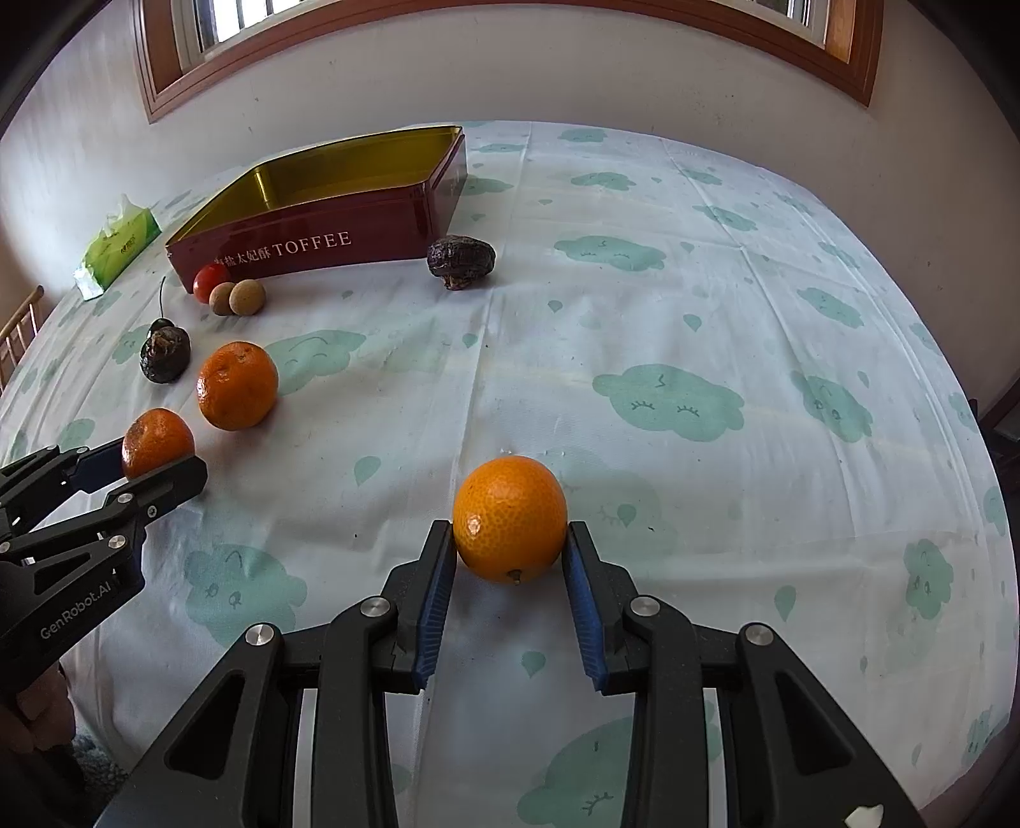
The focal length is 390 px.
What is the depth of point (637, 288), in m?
0.210
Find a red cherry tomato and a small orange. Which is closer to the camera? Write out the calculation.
Red cherry tomato: pixel (214, 274), depth ≈ 20.6 cm
Small orange: pixel (511, 504), depth ≈ 10.6 cm
Comparison: 10.6 < 20.6
Answer: small orange
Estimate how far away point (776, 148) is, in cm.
44.0
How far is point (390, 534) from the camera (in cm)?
13.3
